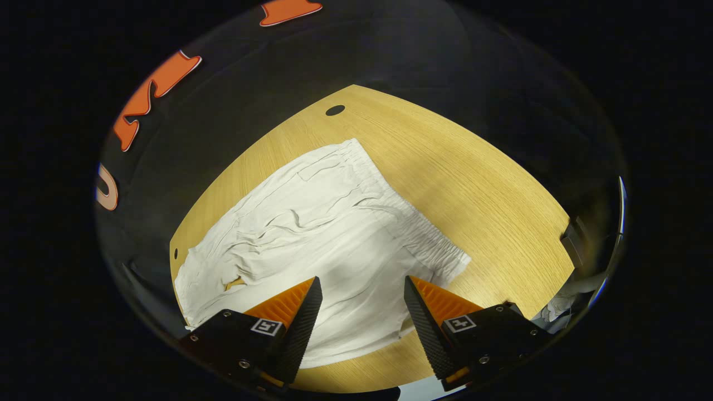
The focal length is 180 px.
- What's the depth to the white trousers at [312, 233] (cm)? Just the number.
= 22.8
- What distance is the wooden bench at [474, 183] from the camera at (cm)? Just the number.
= 20.5
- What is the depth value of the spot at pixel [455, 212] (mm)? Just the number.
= 196
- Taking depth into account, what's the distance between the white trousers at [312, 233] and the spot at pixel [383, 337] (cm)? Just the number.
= 17.0
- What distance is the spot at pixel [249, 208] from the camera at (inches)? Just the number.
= 11.8
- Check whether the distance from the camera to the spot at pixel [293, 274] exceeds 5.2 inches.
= yes
